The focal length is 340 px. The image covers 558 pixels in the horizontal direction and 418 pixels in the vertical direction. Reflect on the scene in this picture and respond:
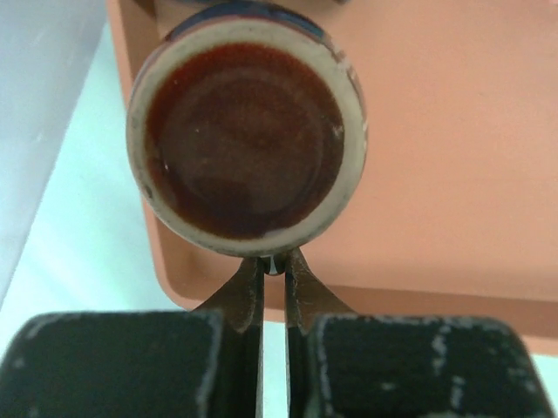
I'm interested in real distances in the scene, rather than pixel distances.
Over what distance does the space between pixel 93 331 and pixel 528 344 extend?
14.0 cm

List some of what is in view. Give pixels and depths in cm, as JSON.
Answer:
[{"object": "flat orange tray", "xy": [453, 173], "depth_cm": 12.9}]

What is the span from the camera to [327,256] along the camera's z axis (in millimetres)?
157

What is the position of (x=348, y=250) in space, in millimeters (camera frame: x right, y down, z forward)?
(31, 19, 153)

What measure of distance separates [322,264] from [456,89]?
90mm

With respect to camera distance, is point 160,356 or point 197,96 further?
point 197,96

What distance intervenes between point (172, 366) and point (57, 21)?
0.220 m

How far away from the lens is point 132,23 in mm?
155

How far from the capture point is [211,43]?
7.9 centimetres

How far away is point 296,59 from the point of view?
7.9 cm

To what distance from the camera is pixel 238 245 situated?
0.095 meters

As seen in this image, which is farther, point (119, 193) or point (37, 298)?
point (37, 298)

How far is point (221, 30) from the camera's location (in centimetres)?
7.8

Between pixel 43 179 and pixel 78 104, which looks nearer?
pixel 78 104

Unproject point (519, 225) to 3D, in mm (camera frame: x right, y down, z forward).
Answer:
(90, 6, 126)

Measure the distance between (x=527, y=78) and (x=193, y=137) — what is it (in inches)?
4.41

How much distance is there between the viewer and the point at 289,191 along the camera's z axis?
3.60 inches

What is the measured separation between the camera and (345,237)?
0.152 m
